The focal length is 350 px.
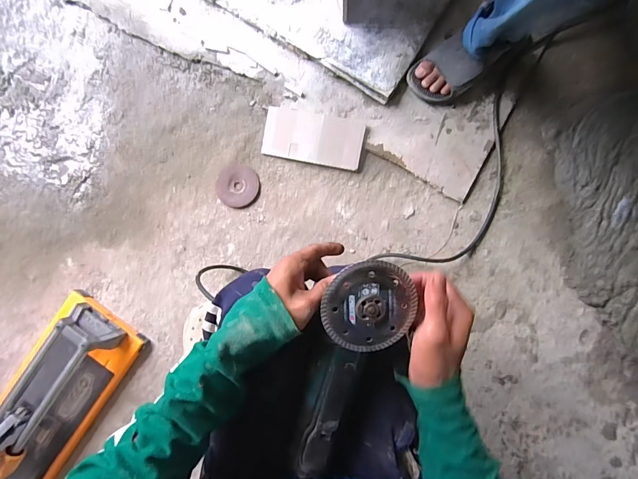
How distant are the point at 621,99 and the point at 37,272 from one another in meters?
1.333

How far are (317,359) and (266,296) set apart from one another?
0.114 m

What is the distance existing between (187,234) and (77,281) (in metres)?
0.276

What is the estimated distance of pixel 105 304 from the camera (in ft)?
2.639

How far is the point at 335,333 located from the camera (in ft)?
1.183

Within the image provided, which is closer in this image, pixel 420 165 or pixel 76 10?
pixel 420 165

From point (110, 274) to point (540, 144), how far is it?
1008mm

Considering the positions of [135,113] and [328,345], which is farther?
[135,113]

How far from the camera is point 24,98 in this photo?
87.7 cm

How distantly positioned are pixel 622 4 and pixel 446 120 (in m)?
0.415

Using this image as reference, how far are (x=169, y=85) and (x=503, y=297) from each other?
90.6 centimetres

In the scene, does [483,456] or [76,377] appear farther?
[76,377]

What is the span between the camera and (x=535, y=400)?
739 millimetres

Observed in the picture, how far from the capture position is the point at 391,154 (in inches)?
30.62

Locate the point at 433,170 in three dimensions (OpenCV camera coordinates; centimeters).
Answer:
(25.0, -15.0, 77.0)

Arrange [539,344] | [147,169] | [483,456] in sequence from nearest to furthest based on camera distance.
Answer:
[483,456] → [539,344] → [147,169]

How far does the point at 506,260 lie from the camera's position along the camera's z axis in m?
0.760

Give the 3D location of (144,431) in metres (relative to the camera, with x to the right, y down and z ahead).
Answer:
(-0.161, 0.177, 0.325)

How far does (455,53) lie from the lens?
72.6cm

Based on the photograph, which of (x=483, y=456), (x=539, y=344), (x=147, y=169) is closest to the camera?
(x=483, y=456)

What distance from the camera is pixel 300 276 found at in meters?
0.365

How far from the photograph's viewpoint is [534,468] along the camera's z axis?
2.429 feet

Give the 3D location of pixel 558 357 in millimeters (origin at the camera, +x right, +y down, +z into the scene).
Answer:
(503, 248, 740)
